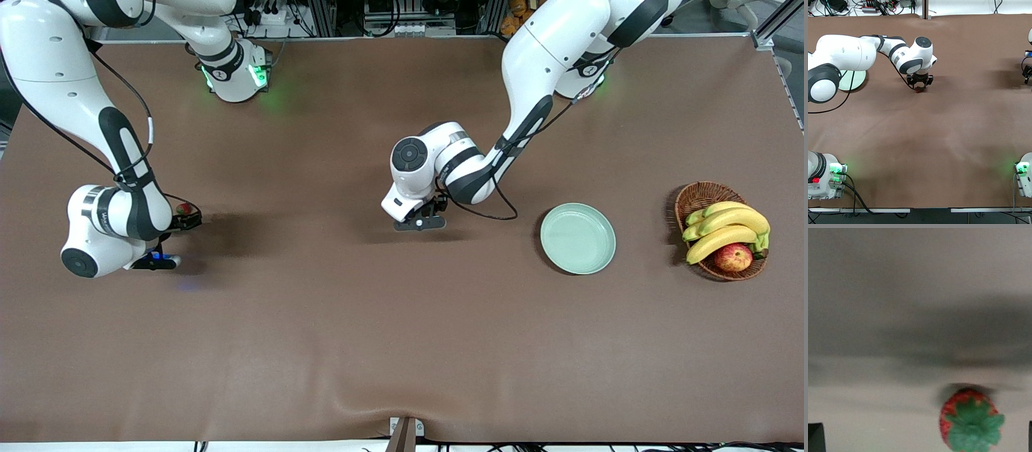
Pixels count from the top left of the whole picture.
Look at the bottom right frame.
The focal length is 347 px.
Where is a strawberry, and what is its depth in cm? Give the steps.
Pixel: (970, 422)
Opposite edges: (947, 401), (992, 446)
Size in the image = √((992 − 947)² + (446 − 401)²) = 64 px
Physical size ≈ 3.0 cm
Depth = focal length × physical size / size in the image = 347 × 3.0 / 64 = 16.3 cm
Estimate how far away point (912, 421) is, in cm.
20.5
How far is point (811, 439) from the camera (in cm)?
13.3
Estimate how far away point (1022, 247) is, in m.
0.114
